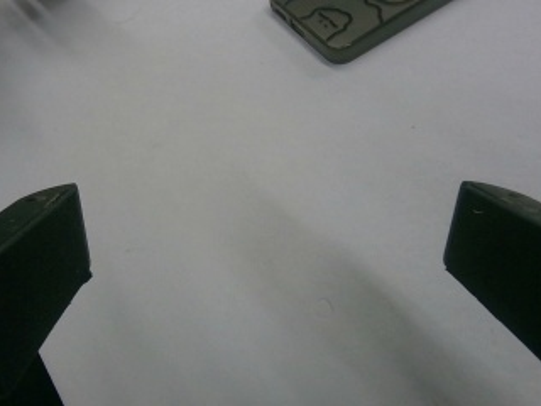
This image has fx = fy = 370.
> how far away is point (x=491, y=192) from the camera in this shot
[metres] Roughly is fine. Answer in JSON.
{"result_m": 0.08}
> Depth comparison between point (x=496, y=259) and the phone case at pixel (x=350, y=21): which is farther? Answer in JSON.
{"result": "phone case at pixel (x=350, y=21)"}
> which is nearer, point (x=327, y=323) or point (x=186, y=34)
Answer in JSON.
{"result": "point (x=327, y=323)"}
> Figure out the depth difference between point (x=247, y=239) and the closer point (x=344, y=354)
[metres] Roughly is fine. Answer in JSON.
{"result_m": 0.03}
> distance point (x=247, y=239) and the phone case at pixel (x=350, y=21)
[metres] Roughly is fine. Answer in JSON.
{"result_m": 0.13}
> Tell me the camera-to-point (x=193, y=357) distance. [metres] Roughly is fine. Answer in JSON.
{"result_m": 0.14}
